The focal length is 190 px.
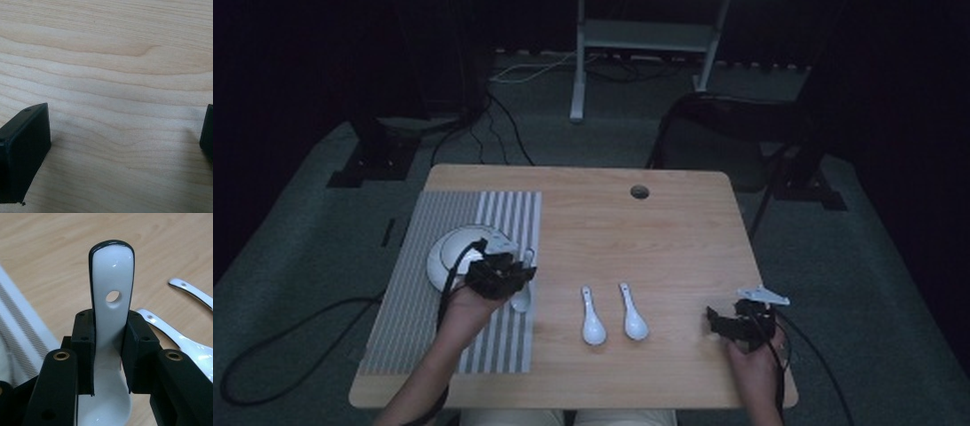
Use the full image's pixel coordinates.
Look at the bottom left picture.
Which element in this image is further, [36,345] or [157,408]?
[36,345]

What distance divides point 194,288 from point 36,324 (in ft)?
0.73

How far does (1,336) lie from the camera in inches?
7.03

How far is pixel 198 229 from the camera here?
1.235 ft

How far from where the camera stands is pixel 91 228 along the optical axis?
331mm

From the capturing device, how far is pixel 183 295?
0.29 meters

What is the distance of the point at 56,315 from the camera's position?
0.782 feet

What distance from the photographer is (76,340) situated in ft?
0.25

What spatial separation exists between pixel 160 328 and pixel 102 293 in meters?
0.17

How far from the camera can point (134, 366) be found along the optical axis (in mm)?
81

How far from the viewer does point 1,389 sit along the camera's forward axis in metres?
0.06

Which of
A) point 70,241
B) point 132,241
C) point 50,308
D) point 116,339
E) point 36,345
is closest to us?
point 116,339

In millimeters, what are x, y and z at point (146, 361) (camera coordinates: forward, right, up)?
(80, 16, -17)

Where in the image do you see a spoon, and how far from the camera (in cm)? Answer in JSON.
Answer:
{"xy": [111, 307], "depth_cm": 9.1}

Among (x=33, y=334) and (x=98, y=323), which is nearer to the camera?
(x=98, y=323)

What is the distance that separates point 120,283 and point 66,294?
182 millimetres

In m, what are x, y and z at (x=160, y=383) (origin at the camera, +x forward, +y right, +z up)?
(0.074, 0.020, -0.024)

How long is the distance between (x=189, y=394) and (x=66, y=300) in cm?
21.5
